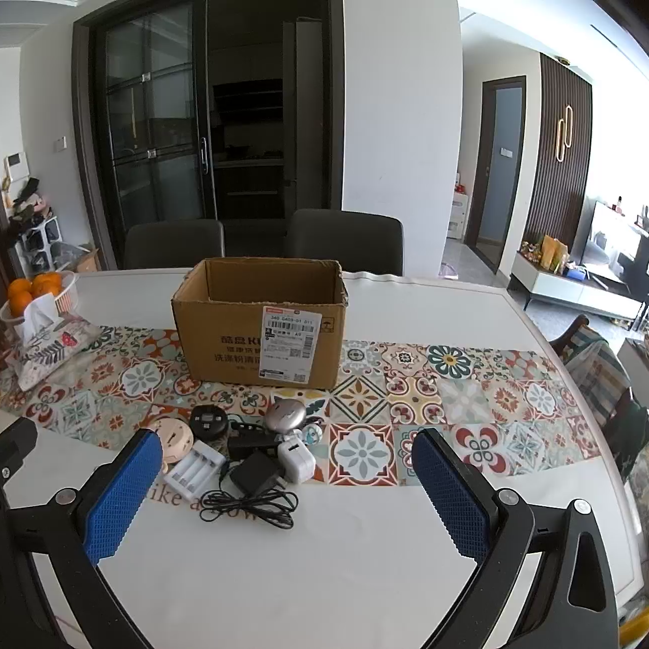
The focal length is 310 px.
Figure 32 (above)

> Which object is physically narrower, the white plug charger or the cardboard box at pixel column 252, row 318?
The white plug charger.
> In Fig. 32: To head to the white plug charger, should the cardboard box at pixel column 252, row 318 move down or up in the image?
Down.
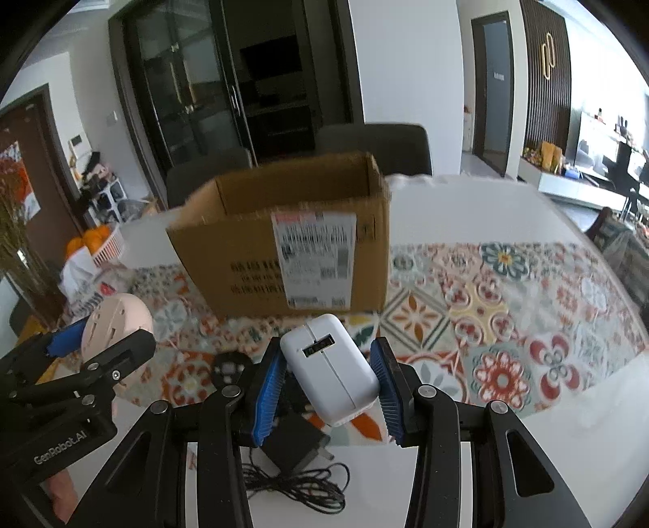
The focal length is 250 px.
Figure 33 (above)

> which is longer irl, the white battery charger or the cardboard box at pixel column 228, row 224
The cardboard box.
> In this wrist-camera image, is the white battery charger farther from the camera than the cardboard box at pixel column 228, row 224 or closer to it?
Closer.
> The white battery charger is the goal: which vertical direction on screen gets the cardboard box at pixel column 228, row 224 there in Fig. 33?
Down.
